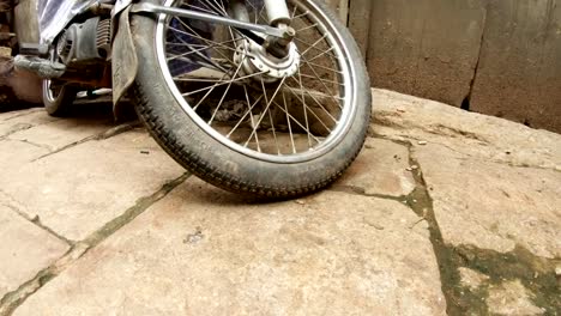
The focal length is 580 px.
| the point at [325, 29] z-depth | 1.4 m. |
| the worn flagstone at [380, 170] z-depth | 1.3 m. |
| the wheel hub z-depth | 1.2 m. |
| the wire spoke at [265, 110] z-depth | 1.2 m. |
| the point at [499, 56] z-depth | 1.6 m. |
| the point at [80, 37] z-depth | 1.2 m. |
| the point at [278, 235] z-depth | 1.0 m. |
